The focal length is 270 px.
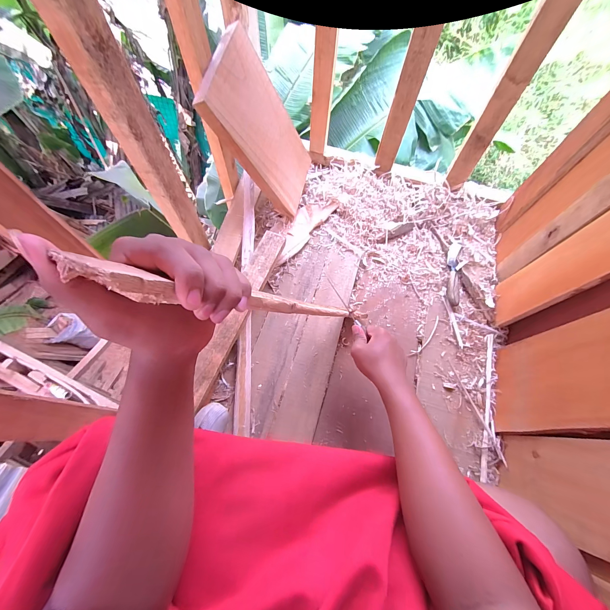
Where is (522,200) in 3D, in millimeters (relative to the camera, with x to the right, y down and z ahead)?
(535, -258, 664)

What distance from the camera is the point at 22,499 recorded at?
0.876 feet

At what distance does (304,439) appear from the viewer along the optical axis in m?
0.53

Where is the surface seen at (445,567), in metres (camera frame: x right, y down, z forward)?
(0.143, 0.265, 0.273)

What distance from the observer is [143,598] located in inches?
8.48

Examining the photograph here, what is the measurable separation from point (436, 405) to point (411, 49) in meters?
0.73

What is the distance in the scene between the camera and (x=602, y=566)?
31.3cm

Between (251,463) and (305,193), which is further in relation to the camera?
(305,193)

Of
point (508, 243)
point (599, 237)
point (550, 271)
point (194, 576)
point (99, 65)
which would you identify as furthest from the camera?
point (508, 243)

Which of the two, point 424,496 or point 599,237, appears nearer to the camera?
point 424,496

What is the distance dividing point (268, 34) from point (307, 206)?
225.0cm

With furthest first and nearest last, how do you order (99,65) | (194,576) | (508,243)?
(508,243) → (99,65) → (194,576)

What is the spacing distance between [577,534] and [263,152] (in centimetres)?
81.2

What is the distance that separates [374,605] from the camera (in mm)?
281

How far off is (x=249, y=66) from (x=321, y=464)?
72.4 centimetres

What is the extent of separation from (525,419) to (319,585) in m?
0.42

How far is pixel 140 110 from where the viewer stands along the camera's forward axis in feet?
1.26

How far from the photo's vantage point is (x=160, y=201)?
49.2cm

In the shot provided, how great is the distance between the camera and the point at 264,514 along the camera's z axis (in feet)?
1.07

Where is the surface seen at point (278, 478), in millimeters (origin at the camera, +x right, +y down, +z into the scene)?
(-35, 224, 349)

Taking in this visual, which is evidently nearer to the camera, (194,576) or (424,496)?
(194,576)

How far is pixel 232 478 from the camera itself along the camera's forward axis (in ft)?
1.06

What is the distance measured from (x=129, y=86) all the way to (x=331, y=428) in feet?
2.08
